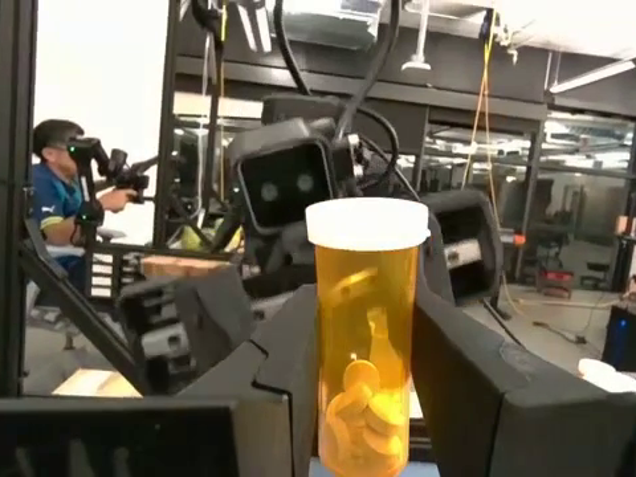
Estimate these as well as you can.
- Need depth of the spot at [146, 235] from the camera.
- 184 cm
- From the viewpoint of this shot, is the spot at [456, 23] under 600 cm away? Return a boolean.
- true
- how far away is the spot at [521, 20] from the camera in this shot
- 361 cm
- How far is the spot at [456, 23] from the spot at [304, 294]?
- 448 cm
